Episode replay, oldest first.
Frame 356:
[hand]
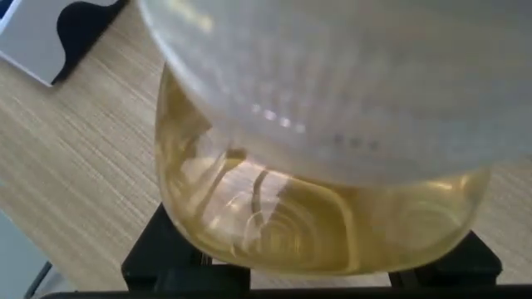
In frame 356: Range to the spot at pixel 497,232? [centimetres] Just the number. 18.1
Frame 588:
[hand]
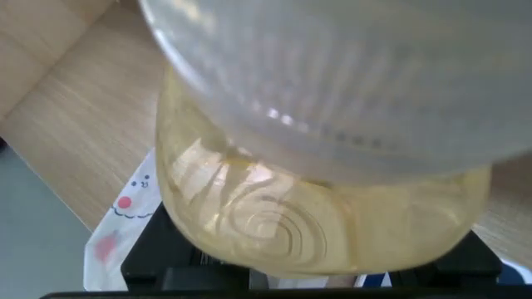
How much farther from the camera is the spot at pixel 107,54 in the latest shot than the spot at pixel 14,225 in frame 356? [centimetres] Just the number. 30.4
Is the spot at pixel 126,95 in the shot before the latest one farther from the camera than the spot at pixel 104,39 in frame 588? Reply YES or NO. NO
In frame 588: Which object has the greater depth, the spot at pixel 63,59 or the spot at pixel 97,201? spot at pixel 63,59
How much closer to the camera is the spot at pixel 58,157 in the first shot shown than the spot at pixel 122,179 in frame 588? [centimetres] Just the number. 14.8
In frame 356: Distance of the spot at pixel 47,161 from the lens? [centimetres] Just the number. 21.7
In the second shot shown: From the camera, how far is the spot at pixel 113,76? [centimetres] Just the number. 47.2
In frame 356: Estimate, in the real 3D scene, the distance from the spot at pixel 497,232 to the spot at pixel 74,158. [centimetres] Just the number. 31.4
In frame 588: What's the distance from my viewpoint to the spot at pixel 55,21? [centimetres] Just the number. 47.9
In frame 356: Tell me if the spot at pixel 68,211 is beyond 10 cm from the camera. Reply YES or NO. YES
